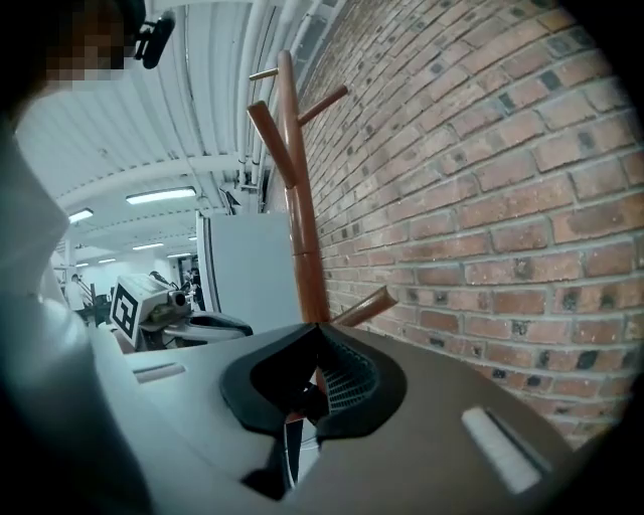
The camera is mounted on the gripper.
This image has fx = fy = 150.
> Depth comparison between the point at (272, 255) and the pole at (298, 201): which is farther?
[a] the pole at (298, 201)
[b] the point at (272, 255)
b
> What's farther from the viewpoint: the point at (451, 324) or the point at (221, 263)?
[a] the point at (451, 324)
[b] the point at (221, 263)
b
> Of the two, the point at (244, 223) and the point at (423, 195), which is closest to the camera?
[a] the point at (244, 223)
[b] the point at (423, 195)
b
